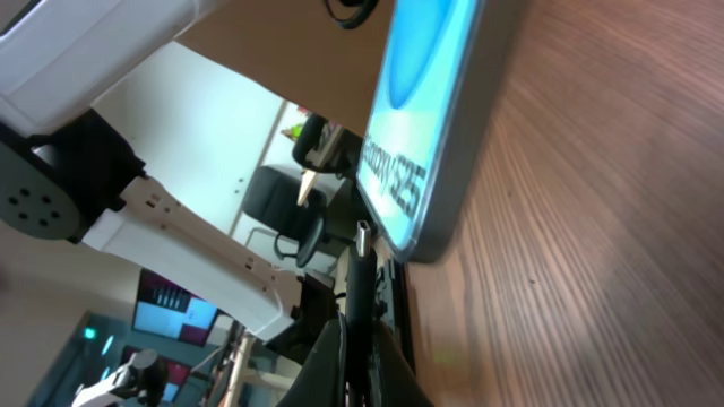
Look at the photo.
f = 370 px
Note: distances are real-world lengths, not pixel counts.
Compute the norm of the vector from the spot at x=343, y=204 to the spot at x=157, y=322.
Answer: Somewhere around 1.53 metres.
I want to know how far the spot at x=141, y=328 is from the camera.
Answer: Around 1.78 metres.
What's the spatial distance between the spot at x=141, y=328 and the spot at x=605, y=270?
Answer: About 2.04 metres.
